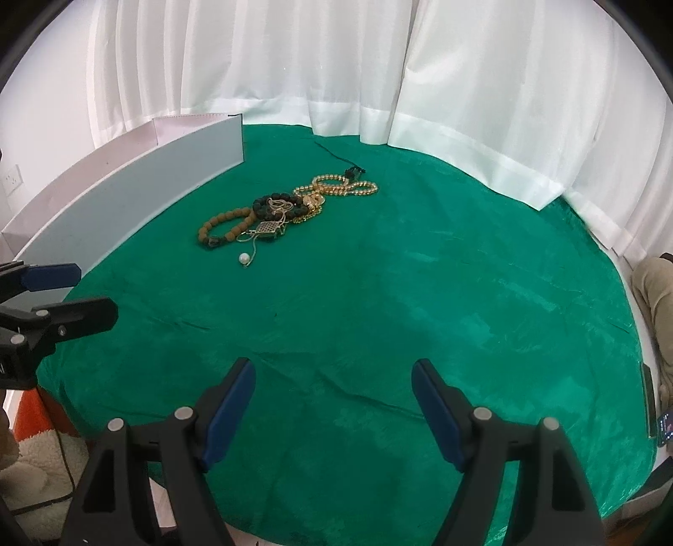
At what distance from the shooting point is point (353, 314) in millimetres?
234

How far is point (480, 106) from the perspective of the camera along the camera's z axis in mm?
385

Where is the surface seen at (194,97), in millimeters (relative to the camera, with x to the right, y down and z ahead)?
(-398, -560, 503)

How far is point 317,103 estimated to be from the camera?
48.2 centimetres

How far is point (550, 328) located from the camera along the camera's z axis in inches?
9.66

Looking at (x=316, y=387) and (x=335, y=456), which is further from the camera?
(x=316, y=387)

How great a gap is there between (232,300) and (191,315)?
43 millimetres

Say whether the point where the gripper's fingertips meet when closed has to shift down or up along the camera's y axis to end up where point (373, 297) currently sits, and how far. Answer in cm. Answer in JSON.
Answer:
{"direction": "up", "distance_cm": 3.2}

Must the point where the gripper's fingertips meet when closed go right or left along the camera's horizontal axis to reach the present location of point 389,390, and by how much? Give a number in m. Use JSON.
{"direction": "right", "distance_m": 0.043}

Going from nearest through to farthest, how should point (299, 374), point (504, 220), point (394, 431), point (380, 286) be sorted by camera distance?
point (394, 431)
point (299, 374)
point (380, 286)
point (504, 220)

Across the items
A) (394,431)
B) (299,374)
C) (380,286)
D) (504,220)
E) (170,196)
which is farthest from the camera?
(504,220)

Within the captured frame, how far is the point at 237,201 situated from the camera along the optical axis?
1.106 ft

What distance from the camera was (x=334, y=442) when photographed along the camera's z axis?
16.3 cm

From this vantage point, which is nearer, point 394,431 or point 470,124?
point 394,431

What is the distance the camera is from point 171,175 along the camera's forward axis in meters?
0.294

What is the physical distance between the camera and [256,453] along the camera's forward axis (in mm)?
152

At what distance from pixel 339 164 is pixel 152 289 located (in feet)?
1.223

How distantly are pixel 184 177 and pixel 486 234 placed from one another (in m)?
0.474

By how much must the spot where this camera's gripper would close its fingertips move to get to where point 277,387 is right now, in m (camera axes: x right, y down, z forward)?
(-0.044, 0.036, 0.056)

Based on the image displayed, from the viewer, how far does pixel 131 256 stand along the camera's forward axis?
0.254 metres

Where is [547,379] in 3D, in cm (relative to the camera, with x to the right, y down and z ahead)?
(23.9, 9.7, 20.2)

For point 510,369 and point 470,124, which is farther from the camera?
point 470,124

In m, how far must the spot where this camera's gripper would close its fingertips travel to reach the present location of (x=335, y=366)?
0.075

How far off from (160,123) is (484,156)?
752 mm

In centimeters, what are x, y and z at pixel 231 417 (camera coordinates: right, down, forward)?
(-3.6, 4.4, 7.9)

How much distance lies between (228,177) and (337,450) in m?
0.420

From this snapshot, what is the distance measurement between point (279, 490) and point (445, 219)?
385mm
